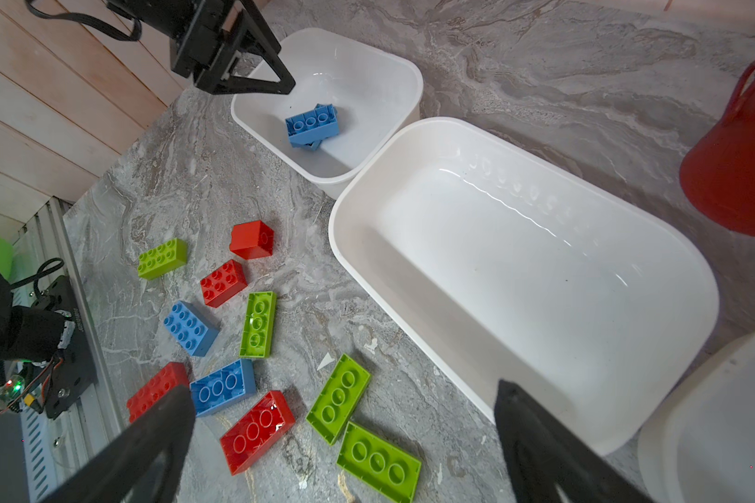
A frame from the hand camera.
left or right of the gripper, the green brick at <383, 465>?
right
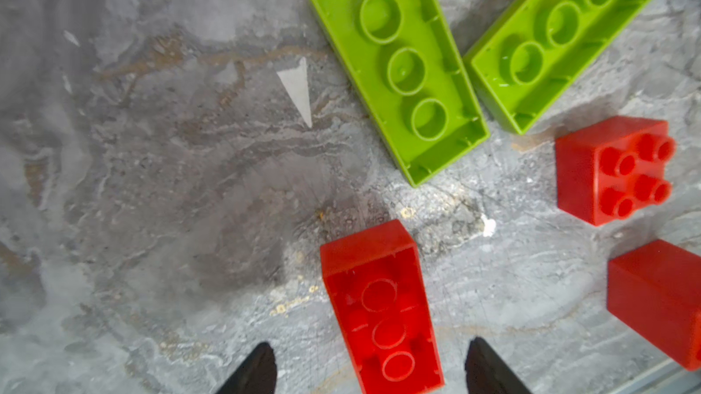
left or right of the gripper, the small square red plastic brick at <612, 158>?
right
